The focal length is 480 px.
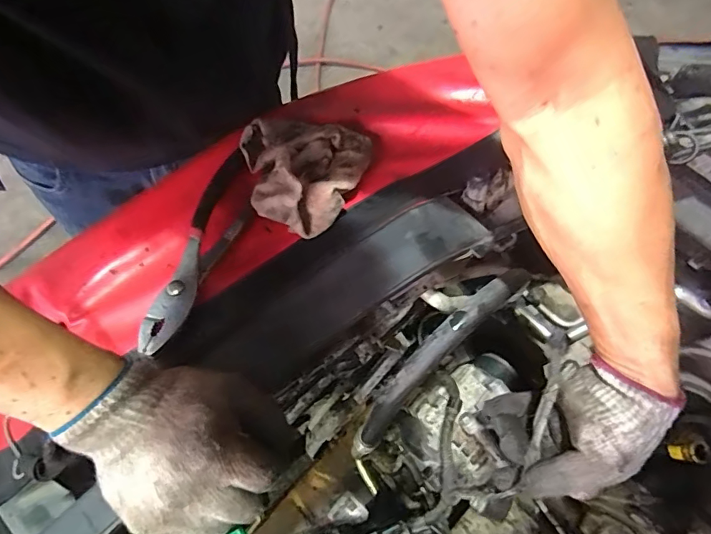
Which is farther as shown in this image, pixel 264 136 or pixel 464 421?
pixel 464 421

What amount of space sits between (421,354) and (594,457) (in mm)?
161

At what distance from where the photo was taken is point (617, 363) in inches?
14.40

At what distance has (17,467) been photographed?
351 mm

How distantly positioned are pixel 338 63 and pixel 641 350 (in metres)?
1.592

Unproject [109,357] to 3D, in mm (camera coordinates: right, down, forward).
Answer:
(-159, 58, 309)

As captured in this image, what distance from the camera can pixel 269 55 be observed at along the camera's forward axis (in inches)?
17.84

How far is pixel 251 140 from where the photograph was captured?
1.550 ft

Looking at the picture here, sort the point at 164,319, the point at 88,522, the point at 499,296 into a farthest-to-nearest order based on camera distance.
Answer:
the point at 499,296 > the point at 164,319 > the point at 88,522

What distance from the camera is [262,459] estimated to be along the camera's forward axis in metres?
0.315

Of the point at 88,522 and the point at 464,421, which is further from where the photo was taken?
the point at 464,421

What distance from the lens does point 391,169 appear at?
47.1cm

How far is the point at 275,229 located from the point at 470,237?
0.179m

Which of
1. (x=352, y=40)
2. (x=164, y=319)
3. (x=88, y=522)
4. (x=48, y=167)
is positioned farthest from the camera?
(x=352, y=40)

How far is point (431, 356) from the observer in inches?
17.76

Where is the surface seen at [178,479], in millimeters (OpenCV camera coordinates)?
(-107, 128, 289)

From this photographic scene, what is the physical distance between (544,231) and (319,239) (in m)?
0.194

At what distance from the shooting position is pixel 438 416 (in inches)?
22.69

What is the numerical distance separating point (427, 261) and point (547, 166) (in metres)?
0.133

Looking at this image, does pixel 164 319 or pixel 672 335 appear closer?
pixel 672 335

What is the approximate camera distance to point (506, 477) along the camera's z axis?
43.2cm

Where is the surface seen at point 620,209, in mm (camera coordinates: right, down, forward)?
(166, -36, 300)

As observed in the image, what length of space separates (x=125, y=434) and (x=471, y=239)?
0.311 metres
